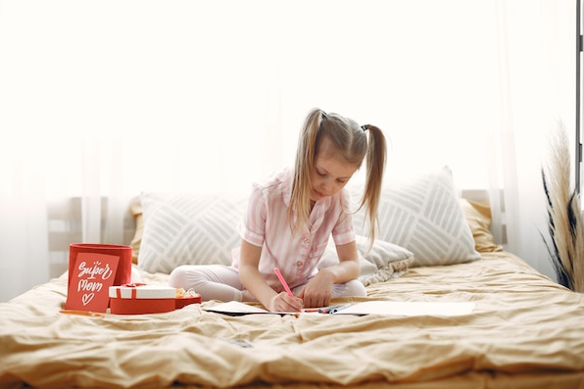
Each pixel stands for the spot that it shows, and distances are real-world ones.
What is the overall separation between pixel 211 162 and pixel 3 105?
82 centimetres

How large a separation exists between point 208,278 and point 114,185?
0.96 m

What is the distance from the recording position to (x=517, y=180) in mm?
2706

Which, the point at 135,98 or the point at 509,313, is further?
the point at 135,98

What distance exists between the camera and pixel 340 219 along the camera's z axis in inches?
74.2

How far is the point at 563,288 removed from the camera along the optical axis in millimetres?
1765

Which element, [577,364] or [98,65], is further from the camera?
[98,65]

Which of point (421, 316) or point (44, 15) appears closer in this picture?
point (421, 316)

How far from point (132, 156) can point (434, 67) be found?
1.27 metres

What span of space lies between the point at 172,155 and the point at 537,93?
58.0 inches

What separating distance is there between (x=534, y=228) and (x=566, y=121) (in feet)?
1.47

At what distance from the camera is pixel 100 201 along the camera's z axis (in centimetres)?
263

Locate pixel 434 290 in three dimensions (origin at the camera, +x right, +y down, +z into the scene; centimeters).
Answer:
(37, 25, 178)

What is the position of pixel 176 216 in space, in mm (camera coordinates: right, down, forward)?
(-412, 77, 2427)

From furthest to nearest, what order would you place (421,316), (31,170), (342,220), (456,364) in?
(31,170), (342,220), (421,316), (456,364)

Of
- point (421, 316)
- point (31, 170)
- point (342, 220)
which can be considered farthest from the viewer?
point (31, 170)

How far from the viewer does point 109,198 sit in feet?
8.63

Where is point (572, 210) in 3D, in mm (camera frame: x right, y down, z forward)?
(956, 53, 2321)

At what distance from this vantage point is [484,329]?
1.20 metres

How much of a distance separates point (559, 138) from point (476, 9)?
0.69 m

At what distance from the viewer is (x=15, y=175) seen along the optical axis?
2.59 m

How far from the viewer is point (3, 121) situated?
2606mm

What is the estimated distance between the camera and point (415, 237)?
2.39 m
